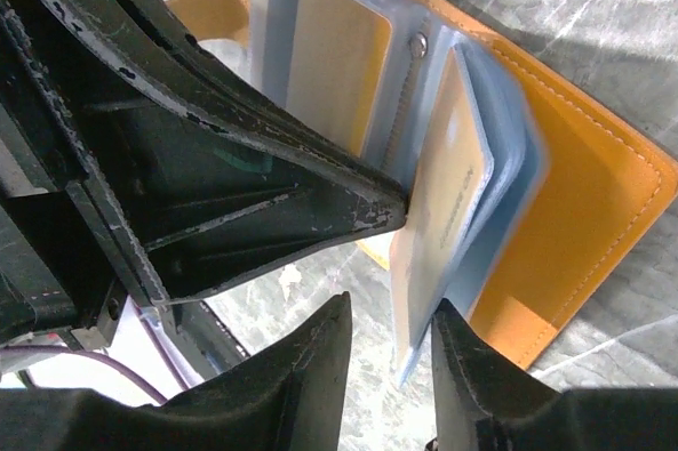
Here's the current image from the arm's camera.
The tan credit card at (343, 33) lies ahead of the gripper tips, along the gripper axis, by 5.8 cm.
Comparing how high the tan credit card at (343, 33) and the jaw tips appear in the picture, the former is higher.
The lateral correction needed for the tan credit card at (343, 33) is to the left.
